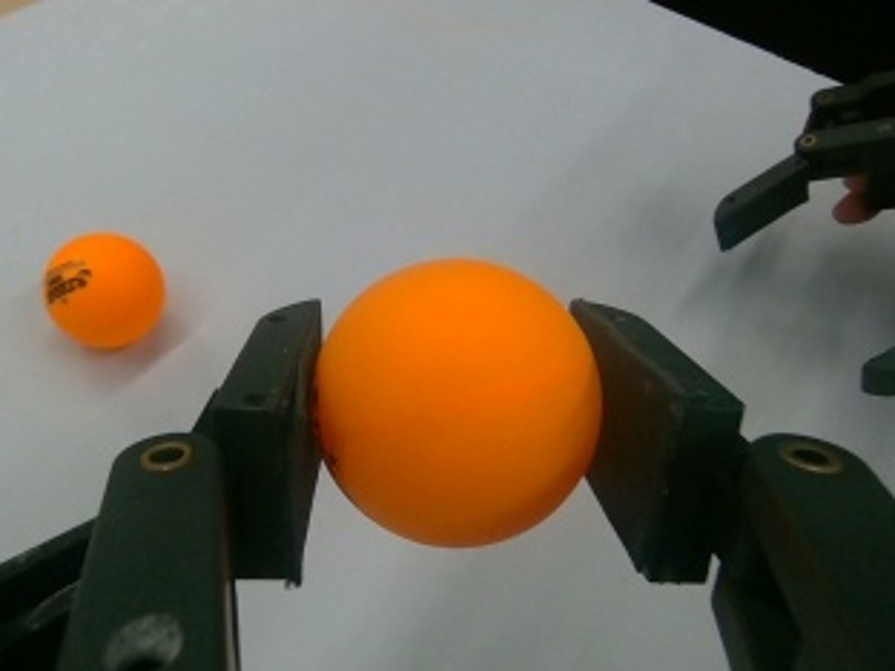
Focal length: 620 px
Could you tell me whether the orange ball at 104,282 would fit into a gap 2.3 cm wide? Yes or no? no
